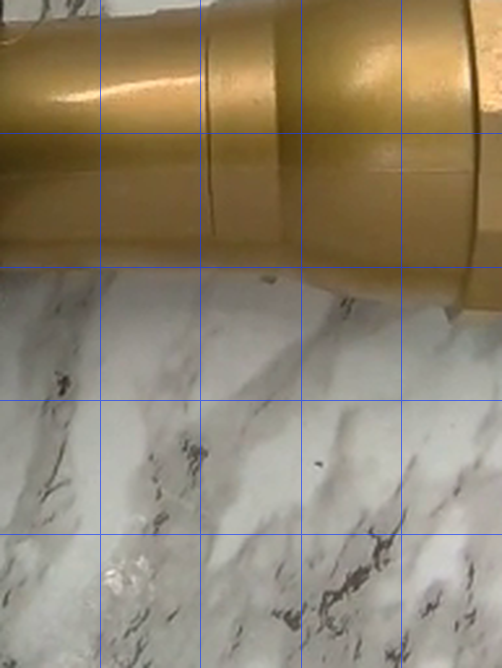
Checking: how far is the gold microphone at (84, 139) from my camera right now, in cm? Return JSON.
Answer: {"answer_cm": 11.9}
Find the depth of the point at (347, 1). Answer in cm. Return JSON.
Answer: {"answer_cm": 11.7}
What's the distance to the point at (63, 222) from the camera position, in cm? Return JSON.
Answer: {"answer_cm": 12.3}
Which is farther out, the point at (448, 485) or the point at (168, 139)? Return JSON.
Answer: {"answer": "point at (448, 485)"}
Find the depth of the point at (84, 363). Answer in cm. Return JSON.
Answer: {"answer_cm": 15.5}
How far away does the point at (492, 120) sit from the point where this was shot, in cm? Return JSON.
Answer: {"answer_cm": 10.9}
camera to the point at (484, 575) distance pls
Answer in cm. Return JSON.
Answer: {"answer_cm": 15.4}
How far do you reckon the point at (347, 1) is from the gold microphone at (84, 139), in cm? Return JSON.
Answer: {"answer_cm": 3.5}
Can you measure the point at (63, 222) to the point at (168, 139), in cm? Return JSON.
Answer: {"answer_cm": 1.7}
